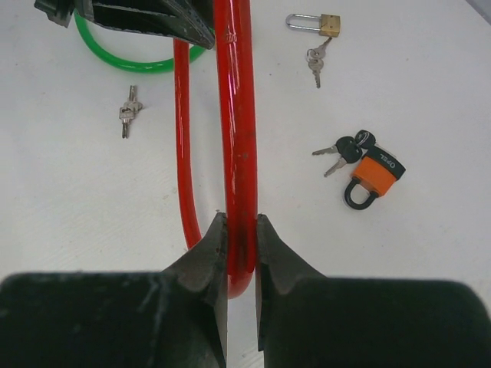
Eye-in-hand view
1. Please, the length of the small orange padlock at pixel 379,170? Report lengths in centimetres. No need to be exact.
It's 7 centimetres long.
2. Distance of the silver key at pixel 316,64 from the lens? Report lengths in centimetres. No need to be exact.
39 centimetres.
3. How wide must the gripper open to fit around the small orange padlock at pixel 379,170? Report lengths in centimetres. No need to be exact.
Something like 4 centimetres.
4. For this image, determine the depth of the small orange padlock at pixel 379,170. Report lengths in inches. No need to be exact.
13 inches or so.
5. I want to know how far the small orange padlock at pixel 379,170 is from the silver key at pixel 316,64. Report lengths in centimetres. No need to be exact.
I get 16 centimetres.
